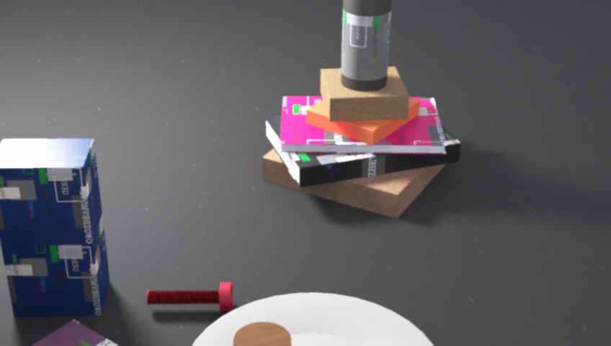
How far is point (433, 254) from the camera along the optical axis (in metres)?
1.09

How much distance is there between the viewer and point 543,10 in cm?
183.0

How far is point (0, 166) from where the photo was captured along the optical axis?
0.90 metres

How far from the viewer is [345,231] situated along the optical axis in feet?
3.71

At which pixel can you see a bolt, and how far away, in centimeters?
(194, 297), 98.0 centimeters

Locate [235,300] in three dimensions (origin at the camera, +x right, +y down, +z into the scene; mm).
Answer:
(-75, 137, 1007)

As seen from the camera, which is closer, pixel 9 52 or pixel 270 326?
pixel 270 326

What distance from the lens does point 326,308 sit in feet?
3.21

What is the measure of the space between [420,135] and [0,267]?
0.53 m

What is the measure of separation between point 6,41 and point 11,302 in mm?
814

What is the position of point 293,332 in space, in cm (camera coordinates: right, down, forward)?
(-1.2, 16.2, 95.4)

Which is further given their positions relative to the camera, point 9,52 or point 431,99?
point 9,52

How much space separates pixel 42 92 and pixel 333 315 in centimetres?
72.2

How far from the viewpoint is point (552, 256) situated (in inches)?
42.80

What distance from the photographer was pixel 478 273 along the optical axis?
1.06 metres

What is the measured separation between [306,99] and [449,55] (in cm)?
43.7

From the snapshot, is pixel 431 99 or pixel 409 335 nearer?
pixel 409 335

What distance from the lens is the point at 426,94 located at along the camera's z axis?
58.19 inches
